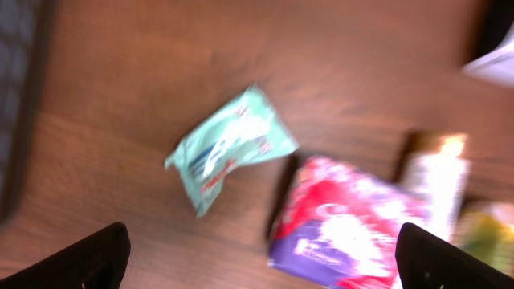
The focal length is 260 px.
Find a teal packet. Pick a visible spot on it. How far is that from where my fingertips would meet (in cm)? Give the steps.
Where the fingertips would meet: pixel (254, 238), depth ≈ 9.5 cm
Teal packet: pixel (242, 137), depth ≈ 26.5 cm
Forward = object depth − fingertip depth = 26.5 − 9.5 = 17.0 cm
Right of the fingertips ≈ -1.5 cm
Down from the fingertips ≈ -4.2 cm
Straight-line distance = √(forward² + right² + down²) = √(17.0² + (-1.5)² + (-4.2)²) = 17.6 cm
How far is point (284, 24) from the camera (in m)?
0.291
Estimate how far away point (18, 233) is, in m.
0.280
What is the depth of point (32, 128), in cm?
27.5
